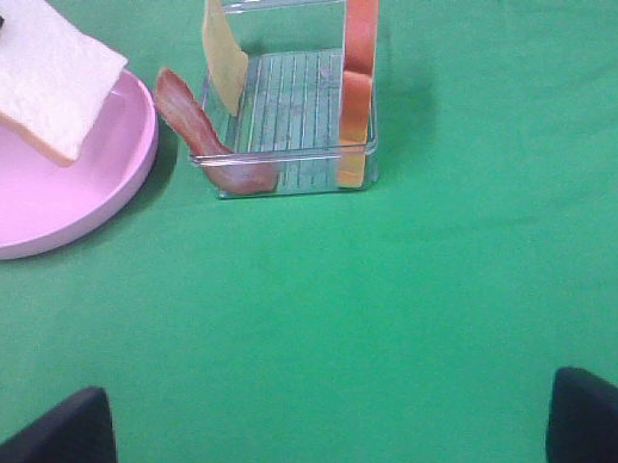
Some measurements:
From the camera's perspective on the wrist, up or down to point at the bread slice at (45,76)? up
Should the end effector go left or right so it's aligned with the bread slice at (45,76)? left
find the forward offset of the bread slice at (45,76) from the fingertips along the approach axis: 12.1 inches
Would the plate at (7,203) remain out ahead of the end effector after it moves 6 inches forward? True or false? true
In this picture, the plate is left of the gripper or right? left
